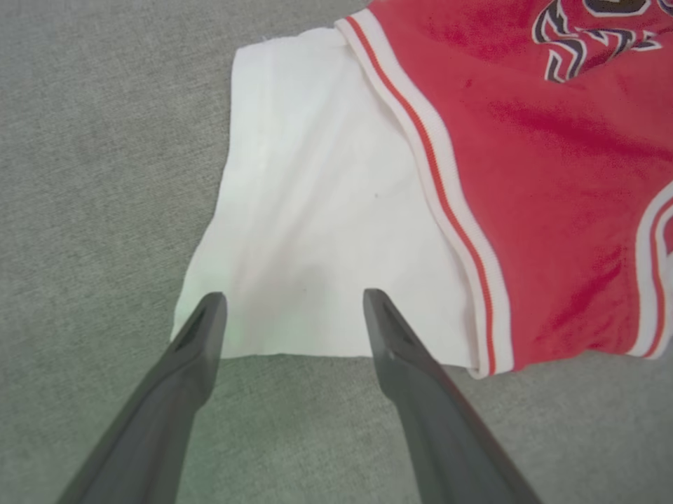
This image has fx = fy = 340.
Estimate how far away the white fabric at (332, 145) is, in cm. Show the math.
True span ≈ 15.2 cm
Edge pixels: (323, 355), (337, 32)
Apparent span = √((337 − 323)² + (355 − 32)²) = 323 px
Depth = focal length × true span ÷ apparent span = 340 × 15.2 ÷ 323 = 16.0 cm
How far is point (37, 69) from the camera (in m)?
0.155
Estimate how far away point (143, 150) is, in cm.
15.0
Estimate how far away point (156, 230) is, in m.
0.144
